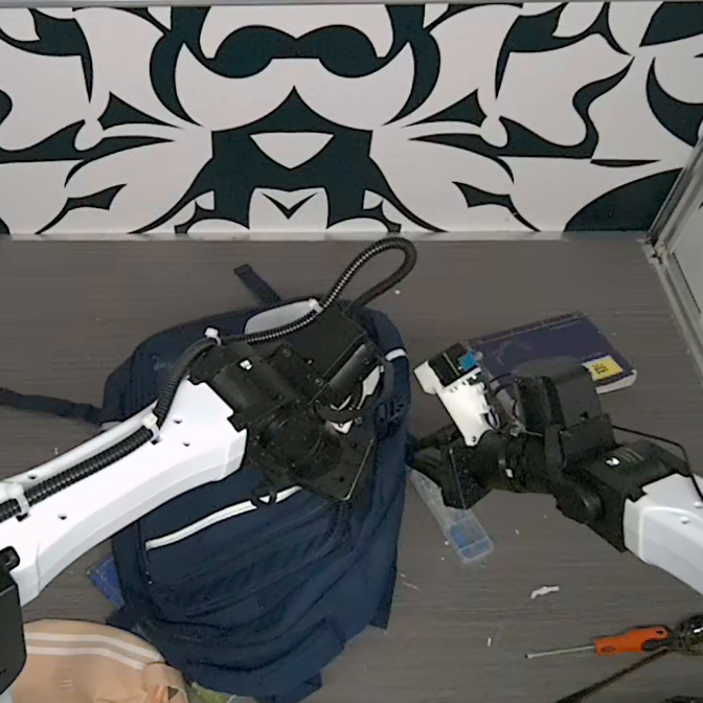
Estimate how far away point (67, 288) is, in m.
1.208
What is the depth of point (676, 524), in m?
0.561
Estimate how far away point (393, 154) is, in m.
1.177
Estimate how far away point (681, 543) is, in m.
0.560
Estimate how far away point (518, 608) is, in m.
0.877
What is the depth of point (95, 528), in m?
0.507
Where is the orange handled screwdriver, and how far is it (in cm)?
(613, 644), 83.9 cm
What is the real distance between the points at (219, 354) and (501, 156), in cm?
76.8
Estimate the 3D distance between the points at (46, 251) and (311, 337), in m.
0.742
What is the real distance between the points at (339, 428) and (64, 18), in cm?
64.0
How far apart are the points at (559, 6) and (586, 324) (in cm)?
43.1
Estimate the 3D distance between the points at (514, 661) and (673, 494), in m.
0.352
